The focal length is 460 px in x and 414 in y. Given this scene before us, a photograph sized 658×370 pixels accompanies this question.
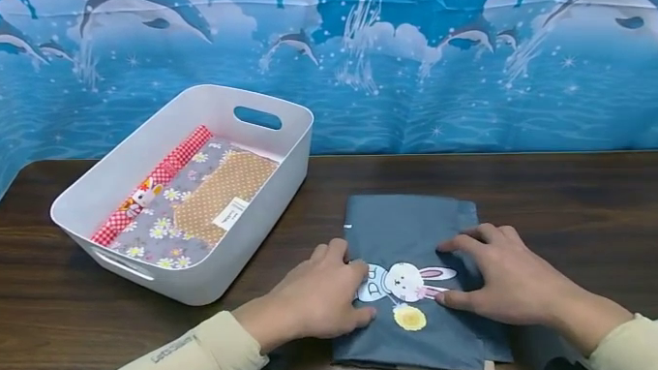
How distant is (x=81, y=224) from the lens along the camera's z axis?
0.524 metres

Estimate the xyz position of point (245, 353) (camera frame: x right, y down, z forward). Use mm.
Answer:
(-64, 143, 356)

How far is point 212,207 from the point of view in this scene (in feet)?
1.977

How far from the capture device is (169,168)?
2.084ft

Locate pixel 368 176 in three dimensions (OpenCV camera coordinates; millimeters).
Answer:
(60, -15, 734)

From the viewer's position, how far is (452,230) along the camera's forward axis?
59.1 cm

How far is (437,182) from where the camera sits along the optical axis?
2.296ft

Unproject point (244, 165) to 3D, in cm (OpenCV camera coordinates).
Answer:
(-12.1, -3.0, 64.9)

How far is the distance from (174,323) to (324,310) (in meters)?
0.200

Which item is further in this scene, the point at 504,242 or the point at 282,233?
the point at 282,233

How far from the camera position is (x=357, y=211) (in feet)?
1.976

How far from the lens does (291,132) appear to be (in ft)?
2.132

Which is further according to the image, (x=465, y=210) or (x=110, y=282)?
(x=465, y=210)

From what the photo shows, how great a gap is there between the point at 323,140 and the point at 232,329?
424mm

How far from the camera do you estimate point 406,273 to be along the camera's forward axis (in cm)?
55.2

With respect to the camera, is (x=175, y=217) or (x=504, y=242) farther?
(x=175, y=217)

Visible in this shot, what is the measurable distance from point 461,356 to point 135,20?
1.830ft

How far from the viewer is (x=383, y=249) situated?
1.875 ft

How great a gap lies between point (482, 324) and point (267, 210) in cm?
27.0

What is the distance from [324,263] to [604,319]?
235 millimetres

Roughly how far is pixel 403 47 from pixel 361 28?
0.061 m
